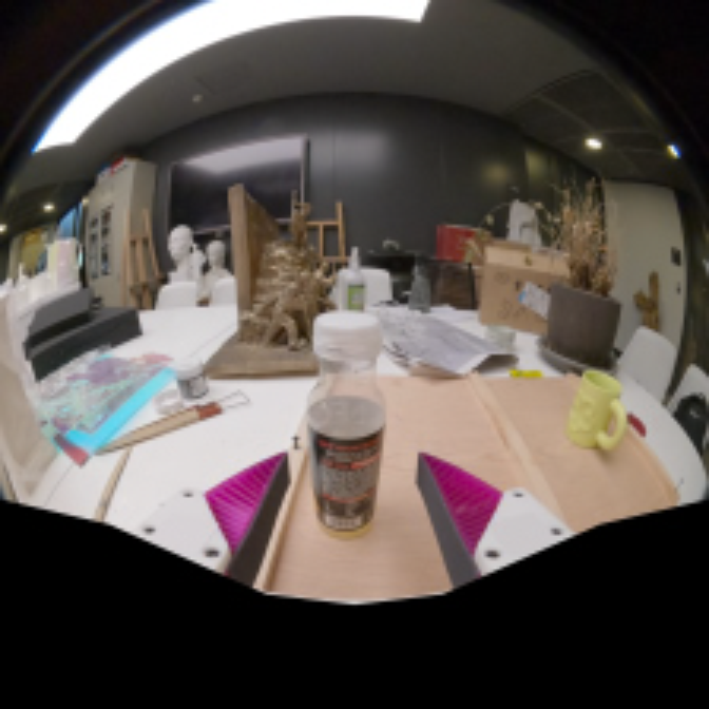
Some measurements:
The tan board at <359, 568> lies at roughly 7 inches from the camera.
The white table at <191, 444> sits 12 inches from the camera.
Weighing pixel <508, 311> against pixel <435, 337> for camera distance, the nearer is pixel <435, 337>.
